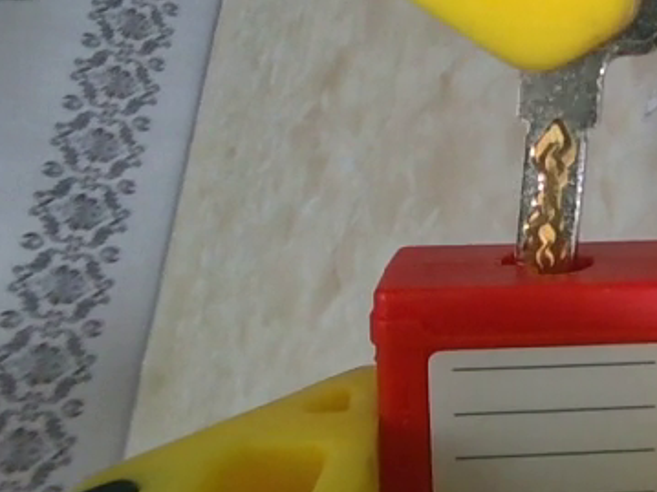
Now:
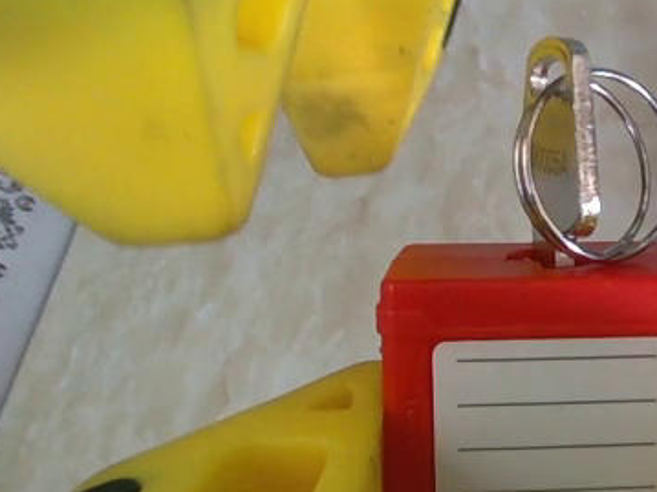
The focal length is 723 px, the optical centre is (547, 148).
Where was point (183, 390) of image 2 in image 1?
[300, 280]
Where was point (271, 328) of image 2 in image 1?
[371, 214]
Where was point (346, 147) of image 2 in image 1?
moved
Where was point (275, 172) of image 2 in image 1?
[358, 63]
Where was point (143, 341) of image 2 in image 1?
[260, 239]
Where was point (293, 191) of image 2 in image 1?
[377, 78]
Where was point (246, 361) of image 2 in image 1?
[351, 247]
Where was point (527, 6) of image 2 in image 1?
out of view
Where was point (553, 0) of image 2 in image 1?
out of view
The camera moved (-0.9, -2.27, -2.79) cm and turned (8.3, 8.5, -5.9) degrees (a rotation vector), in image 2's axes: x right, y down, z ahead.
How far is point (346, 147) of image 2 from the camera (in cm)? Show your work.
In image 1: it moved, so can't triangulate
Depth ≈ 14.3 cm
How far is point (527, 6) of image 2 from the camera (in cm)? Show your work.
In image 1: out of view, so can't triangulate
Depth ≈ 46.0 cm
